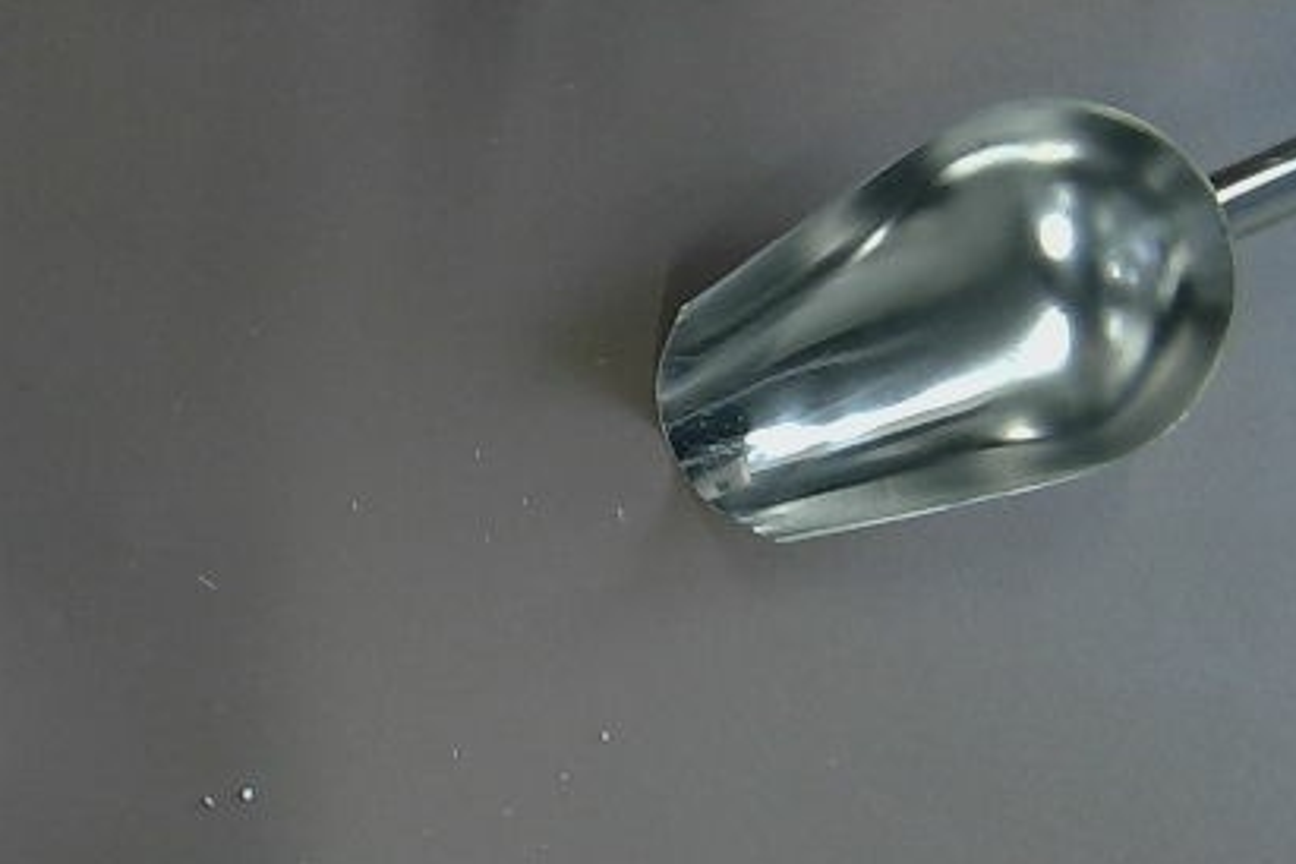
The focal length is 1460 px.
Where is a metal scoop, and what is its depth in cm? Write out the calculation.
Pixel: (953, 370)
Edges: (980, 114), (1159, 437)
Span in pixels = √((1159 - 980)² + (437 - 114)²) = 369 px
True span ≈ 9.6 cm
Depth = focal length · true span / span in pixels = 1460 · 9.6 / 369 = 38.0 cm
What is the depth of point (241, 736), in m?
0.412
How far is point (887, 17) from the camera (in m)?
0.417
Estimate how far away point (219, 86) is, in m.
0.412
